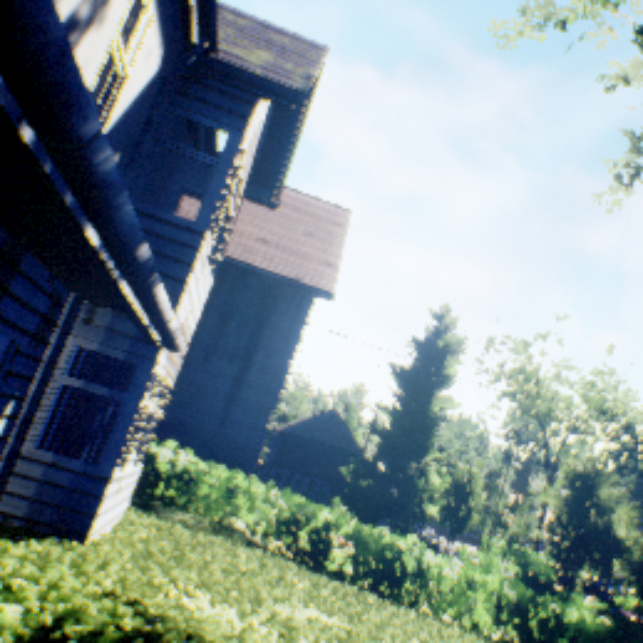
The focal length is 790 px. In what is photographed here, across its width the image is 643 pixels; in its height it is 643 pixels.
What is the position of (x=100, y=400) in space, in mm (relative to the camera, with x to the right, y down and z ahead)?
(-2854, 1049, 11261)

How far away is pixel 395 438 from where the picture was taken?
45901mm

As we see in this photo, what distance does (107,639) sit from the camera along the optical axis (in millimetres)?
7156

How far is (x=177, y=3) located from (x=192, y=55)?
81 centimetres

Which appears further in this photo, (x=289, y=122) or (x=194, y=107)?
(x=289, y=122)

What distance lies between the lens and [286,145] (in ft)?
50.2

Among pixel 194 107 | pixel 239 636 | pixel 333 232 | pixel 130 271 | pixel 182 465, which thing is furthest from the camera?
pixel 333 232

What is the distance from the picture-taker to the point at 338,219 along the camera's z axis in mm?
29496

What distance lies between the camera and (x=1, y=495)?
10.6 metres

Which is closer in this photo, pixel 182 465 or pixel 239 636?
pixel 239 636

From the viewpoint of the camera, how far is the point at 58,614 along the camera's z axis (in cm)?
733

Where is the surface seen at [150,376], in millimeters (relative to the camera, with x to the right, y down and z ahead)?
(-2193, 716, 11124)

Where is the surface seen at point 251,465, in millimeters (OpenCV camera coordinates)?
(-1836, 4154, 23747)

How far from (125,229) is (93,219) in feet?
0.68

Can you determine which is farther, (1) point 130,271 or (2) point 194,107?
(2) point 194,107

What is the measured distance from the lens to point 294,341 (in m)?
24.5

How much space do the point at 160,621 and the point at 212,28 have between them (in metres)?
7.15

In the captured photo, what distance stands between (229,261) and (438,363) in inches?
960

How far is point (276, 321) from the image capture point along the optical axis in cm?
2452

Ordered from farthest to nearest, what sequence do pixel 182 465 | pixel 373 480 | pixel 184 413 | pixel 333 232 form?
1. pixel 373 480
2. pixel 333 232
3. pixel 184 413
4. pixel 182 465

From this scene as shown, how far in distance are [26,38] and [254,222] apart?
81.1 ft

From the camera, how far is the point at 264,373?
24.3 meters

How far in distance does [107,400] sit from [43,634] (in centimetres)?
501
